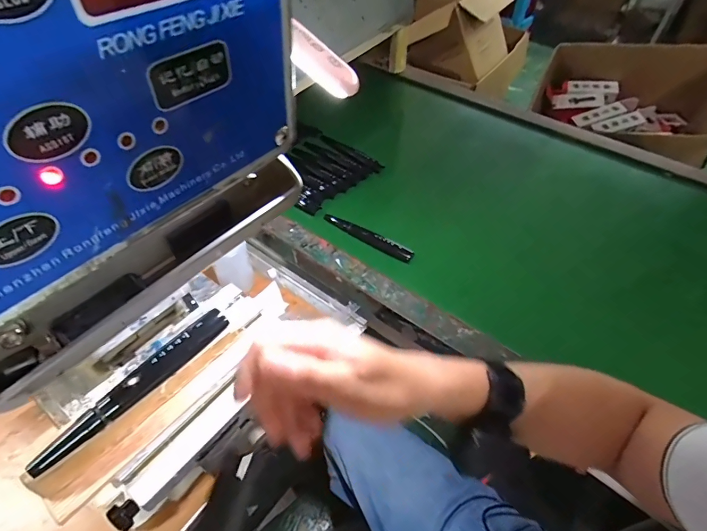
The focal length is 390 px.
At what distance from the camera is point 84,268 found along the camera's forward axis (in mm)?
148

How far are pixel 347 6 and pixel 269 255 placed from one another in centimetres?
55.4

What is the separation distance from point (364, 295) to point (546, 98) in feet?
4.54

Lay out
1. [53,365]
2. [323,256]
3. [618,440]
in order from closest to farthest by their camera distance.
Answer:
[53,365] < [618,440] < [323,256]

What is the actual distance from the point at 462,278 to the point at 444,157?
39.9 centimetres

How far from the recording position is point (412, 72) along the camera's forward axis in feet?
5.91

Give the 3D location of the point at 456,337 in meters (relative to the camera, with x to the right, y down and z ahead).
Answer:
(0.148, 0.104, 0.564)

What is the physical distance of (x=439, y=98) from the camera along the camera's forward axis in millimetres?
1019

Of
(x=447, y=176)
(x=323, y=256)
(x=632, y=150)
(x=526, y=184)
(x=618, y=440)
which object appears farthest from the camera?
(x=447, y=176)

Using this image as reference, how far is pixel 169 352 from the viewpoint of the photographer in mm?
350

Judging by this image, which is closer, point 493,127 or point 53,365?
point 53,365

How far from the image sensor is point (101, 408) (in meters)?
0.32

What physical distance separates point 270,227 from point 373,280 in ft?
0.69

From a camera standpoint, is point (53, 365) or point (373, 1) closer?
point (53, 365)

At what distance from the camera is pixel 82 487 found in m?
0.32

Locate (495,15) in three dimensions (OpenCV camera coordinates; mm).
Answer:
(668, -1176, 1842)

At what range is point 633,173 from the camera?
2.899 ft

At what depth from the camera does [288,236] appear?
2.269 feet

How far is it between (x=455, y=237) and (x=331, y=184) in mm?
564

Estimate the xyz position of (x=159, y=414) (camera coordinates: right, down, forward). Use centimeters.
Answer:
(-17.2, 13.2, 34.7)

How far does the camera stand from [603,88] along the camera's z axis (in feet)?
5.10

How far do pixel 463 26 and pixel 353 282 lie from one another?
1.61 metres

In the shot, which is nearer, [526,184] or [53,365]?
[53,365]
